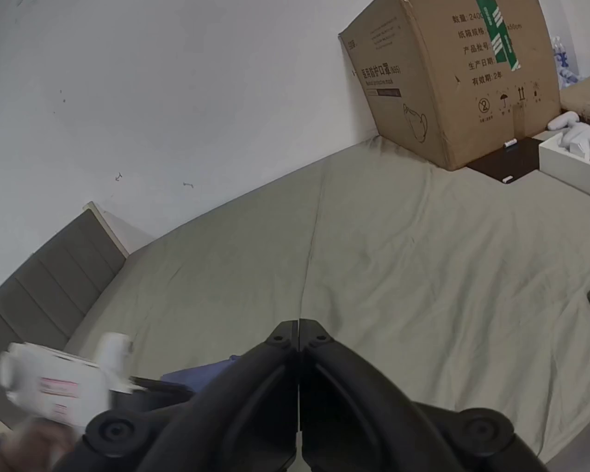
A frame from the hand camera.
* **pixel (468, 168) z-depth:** 57.0cm
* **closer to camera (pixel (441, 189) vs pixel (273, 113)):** Pixel (441, 189)
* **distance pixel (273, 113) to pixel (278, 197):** 40.3cm
